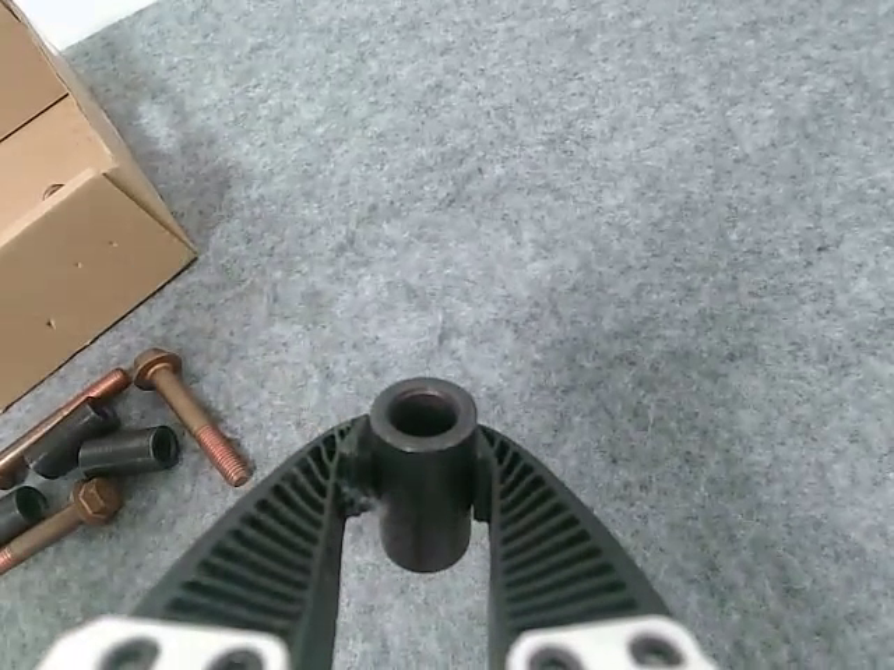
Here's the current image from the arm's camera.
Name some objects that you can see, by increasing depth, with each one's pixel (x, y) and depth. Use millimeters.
copper bolt: [95, 501], 249 mm
brown cardboard box: [85, 237], 264 mm
copper bolt: [157, 370], 272 mm

